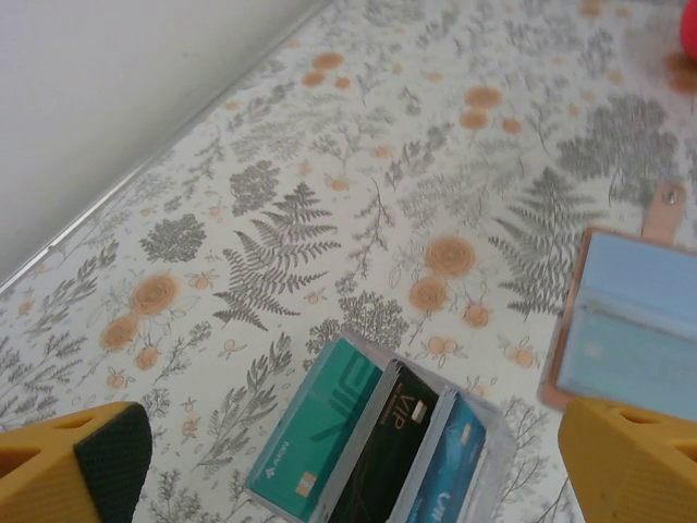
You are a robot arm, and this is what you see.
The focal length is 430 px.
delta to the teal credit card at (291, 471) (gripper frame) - 3.0 centimetres to the left, 11.8 centimetres down, 8.1 centimetres forward.
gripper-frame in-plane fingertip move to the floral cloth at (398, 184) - 4.6 centimetres to the right, 3.6 centimetres down.
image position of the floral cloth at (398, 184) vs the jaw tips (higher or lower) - Higher.
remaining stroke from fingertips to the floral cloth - 33.0 centimetres.
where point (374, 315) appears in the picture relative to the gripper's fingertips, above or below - Above.
